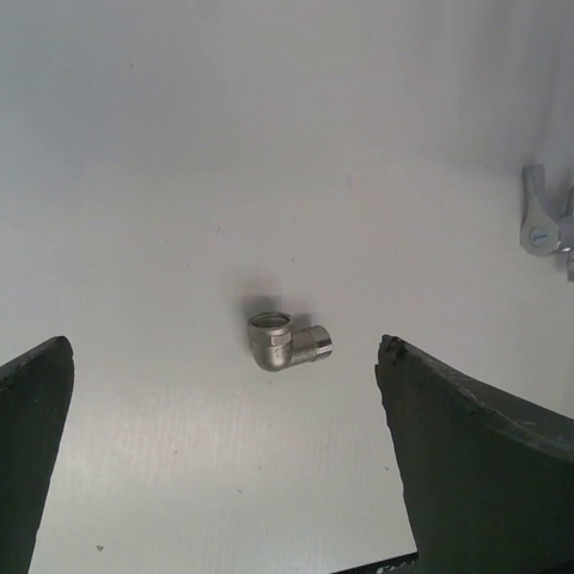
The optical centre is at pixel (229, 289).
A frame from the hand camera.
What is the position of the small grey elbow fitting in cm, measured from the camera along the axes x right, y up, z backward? (3.0, -3.3, -28.1)
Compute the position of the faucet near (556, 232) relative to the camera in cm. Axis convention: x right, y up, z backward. (23.9, 4.1, -37.3)
